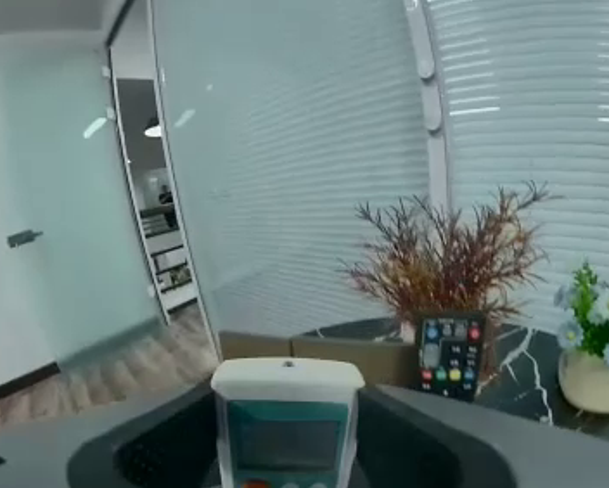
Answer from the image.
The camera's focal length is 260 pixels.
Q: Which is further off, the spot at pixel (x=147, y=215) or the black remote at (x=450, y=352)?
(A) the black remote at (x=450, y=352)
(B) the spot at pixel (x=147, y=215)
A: (B) the spot at pixel (x=147, y=215)
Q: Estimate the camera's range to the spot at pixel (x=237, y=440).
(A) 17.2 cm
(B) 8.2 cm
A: (B) 8.2 cm
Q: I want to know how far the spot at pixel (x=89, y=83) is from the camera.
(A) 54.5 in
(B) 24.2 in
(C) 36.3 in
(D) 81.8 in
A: (A) 54.5 in
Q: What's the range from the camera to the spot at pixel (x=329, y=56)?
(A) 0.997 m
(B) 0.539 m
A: (B) 0.539 m
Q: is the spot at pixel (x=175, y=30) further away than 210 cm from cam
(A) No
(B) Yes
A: (A) No
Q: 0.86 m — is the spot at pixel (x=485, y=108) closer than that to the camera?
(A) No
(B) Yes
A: (B) Yes
